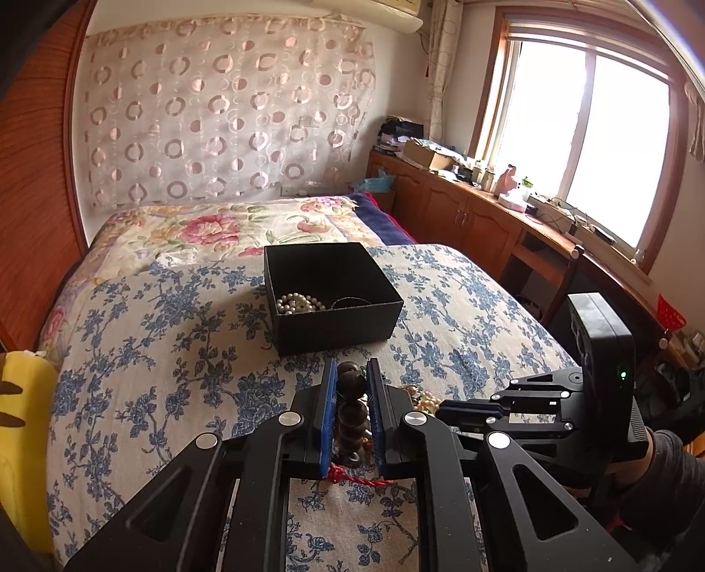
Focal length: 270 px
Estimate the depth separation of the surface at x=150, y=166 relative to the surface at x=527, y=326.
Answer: 99.3 cm.
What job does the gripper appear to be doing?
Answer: Putting beaded jewellery into a box
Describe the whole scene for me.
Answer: A black gripper holds a string of dark beads with a red cord above a cloth with blue flowers. An open black box with beaded jewellery inside sits on the cloth, and behind it is a bed with a floral cover. A wooden cabinet with many items on top runs along the right, beneath a bright window.
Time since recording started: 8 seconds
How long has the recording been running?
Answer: It has been running for 8 seconds.
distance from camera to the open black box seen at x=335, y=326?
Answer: 25.9 cm.
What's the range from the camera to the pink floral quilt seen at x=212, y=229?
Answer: 103.5 cm.
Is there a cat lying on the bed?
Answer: No, there isn't.
